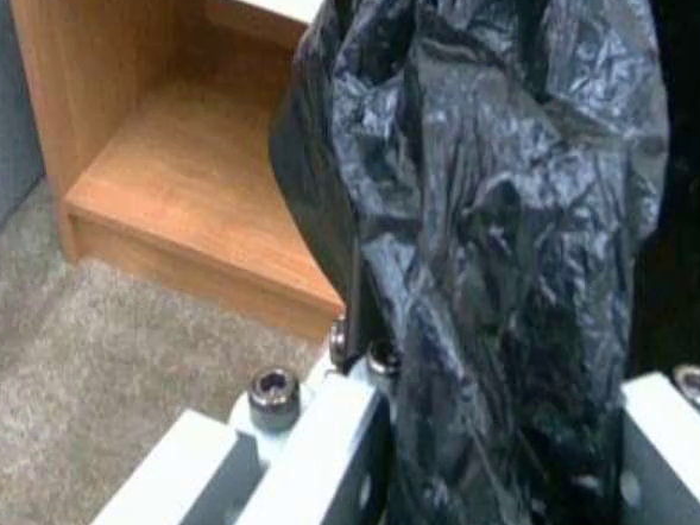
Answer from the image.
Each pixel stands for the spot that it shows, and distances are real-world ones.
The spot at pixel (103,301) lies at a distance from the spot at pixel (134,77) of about 8 inches.
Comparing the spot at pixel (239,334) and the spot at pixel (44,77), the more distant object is the spot at pixel (239,334).
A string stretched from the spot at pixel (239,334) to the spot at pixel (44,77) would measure 10 inches.
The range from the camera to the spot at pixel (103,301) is 24 inches.
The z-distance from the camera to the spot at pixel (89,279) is 25 inches.
